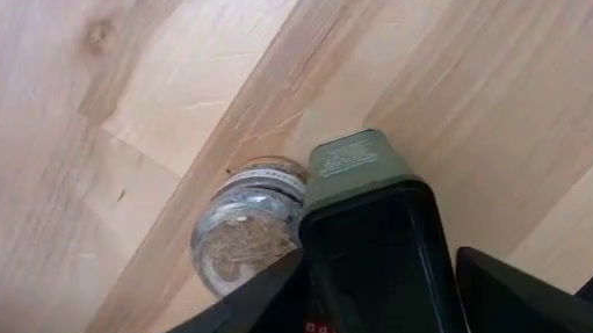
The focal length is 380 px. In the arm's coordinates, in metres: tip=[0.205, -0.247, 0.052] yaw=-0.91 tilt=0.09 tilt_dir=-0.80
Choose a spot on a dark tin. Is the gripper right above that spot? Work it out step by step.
Dark tin: pixel (380, 280)
Spot straight below the gripper: (378, 266)
Gap right in the image ≈ -0.003 m
Gap up in the image ≈ 0.009 m, after correcting for the viewing angle (in raw pixels, the point is below the landing spot)
Image right, in the arm's axes = (cos(yaw), sin(yaw)) = (cos(-0.91), sin(-0.91)) = (0.614, -0.790)
Image up, in the arm's axes = (-sin(yaw), cos(yaw)) = (0.790, 0.614)
Move = gap right × image right + gap up × image up = -0.003 × (0.614, -0.790) + 0.009 × (0.790, 0.614) = (0.005, 0.008) m
Target = tip + move = (0.205, -0.247) + (0.005, 0.008) = (0.210, -0.239) m
Length of the move = √(0.005² + 0.008²) = 0.009 m
Lined up (within 0.02 m)? 0.009 < 0.02, so yes
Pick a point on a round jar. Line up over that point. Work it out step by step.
Round jar: pixel (241, 233)
Spot straight below the gripper: (378, 266)
Gap right in the image ≈ -0.039 m
Gap up in the image ≈ 0.009 m
Image right, in the arm's axes = (cos(yaw), sin(yaw)) = (cos(-0.91), sin(-0.91)) = (0.614, -0.790)
Image up, in the arm's axes = (-sin(yaw), cos(yaw)) = (0.790, 0.614)
Move = gap right × image right + gap up × image up = -0.039 × (0.614, -0.790) + 0.009 × (0.790, 0.614) = (-0.017, 0.036) m
Target = tip + move = (0.205, -0.247) + (-0.017, 0.036) = (0.188, -0.211) m
Length of the move = √((-0.017)² + 0.036²) = 0.040 m
Lined up before moving (within 0.02 m)? 0.040 ≥ 0.02, so no
